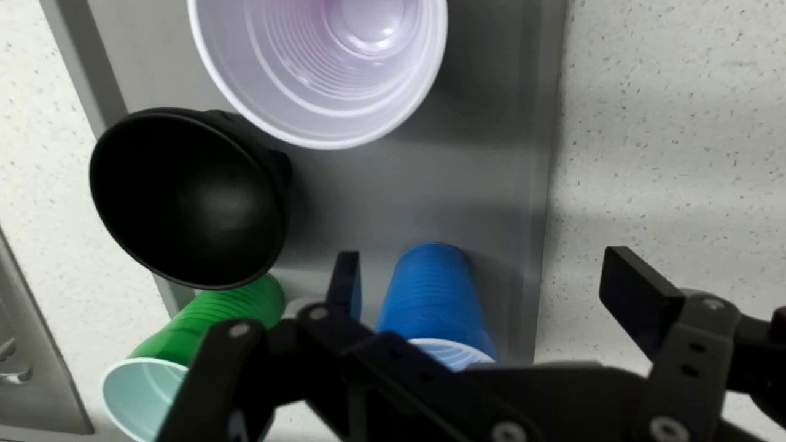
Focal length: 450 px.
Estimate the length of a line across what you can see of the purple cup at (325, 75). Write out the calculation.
Physical size ≈ 8.6 cm
Opposite edges: (210, 75), (436, 75)
Size in pixels = 436 - 210 = 226 px
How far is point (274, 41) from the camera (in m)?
0.209
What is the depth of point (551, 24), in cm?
25.0
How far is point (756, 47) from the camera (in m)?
0.251
